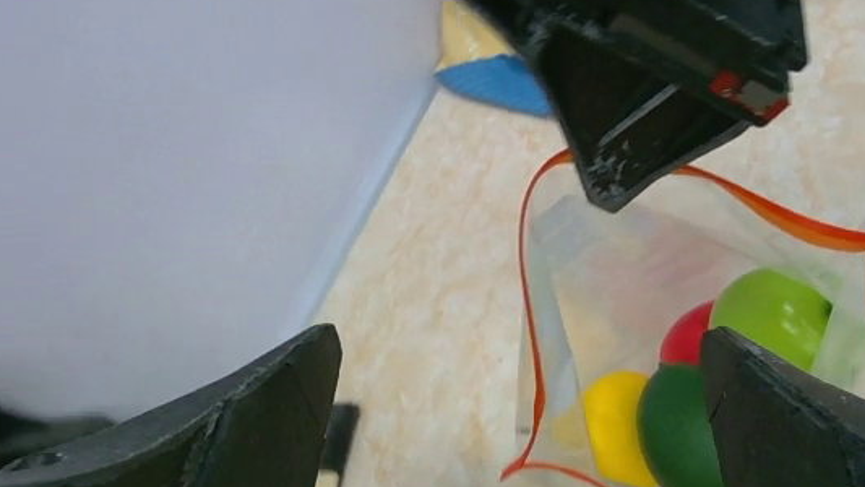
The depth of the bag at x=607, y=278 is 53.6 cm.
Compared with the jaws, the bag is off to the right.
